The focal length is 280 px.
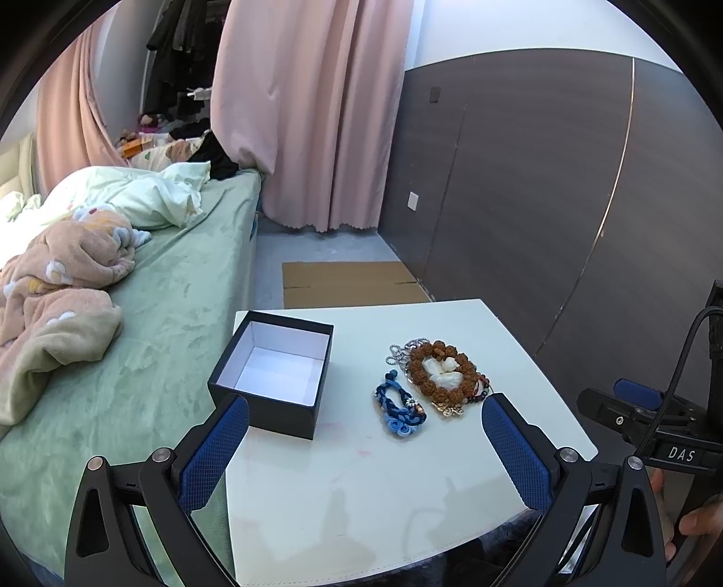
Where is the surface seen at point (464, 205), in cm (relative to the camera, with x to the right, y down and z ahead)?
(40.5, -43.6, 100.6)

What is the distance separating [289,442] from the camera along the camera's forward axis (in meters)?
0.248

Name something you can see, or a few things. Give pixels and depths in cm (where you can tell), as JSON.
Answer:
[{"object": "blue braided bracelet", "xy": [400, 411]}, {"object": "open black box", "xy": [275, 372], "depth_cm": 31.3}, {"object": "brown bead bracelet", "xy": [440, 372]}, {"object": "white table", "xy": [361, 496], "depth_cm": 21.4}]

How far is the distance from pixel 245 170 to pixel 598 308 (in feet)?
5.216

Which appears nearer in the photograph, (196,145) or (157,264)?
(157,264)

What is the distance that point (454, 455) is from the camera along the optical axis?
25.7 centimetres

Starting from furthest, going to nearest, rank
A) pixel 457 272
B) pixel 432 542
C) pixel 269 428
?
pixel 457 272 → pixel 269 428 → pixel 432 542

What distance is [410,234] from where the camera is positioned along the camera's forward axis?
145.2 cm

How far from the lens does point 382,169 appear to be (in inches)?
61.28

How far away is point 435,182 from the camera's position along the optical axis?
1174 millimetres

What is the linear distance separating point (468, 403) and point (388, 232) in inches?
60.89

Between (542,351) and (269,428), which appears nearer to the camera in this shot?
(269,428)

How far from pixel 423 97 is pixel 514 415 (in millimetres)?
1609

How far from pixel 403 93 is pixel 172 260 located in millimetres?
1624

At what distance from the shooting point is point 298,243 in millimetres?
1622

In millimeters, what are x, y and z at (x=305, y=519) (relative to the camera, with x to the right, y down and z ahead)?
(-50, 177, 187)

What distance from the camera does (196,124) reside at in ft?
4.244

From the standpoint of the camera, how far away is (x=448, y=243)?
1.142 metres
